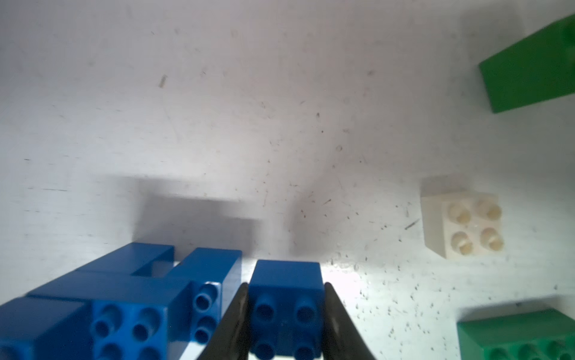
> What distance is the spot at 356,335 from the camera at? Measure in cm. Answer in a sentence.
The spot at 356,335 sits about 6.5 cm away.
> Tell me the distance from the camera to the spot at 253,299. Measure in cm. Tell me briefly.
8.3 cm, roughly.
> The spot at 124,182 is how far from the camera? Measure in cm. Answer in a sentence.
That's 14.0 cm.
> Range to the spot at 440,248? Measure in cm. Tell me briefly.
Looks like 12.0 cm.
